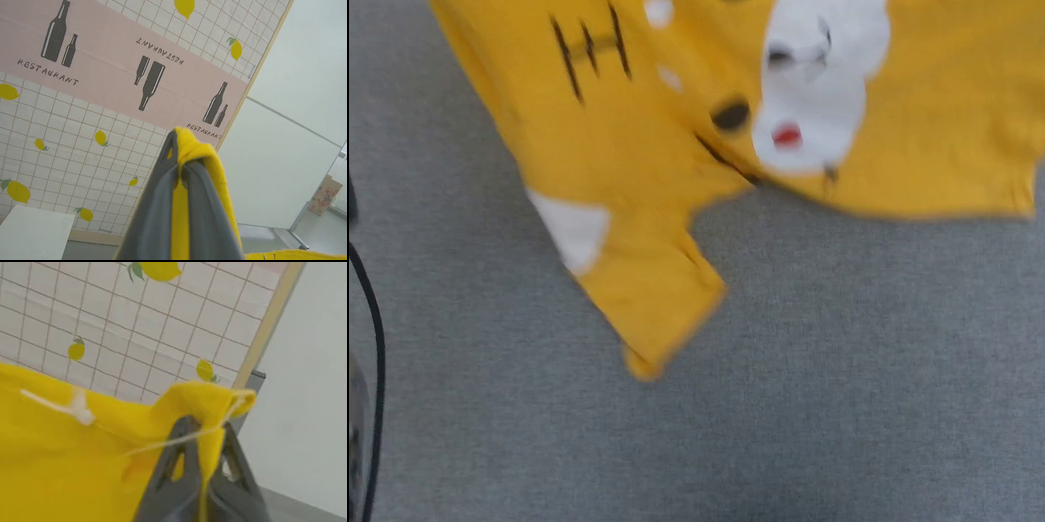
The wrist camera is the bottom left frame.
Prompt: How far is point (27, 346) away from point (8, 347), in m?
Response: approx 0.040 m

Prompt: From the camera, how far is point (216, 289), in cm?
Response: Roughly 66.5 cm from the viewpoint.

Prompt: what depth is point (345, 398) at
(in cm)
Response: Close to 87.2 cm.

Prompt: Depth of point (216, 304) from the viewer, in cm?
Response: Approximately 67.5 cm.

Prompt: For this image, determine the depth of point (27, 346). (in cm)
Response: Estimated at 78.6 cm.

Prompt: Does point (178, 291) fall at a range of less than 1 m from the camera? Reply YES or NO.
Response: YES.

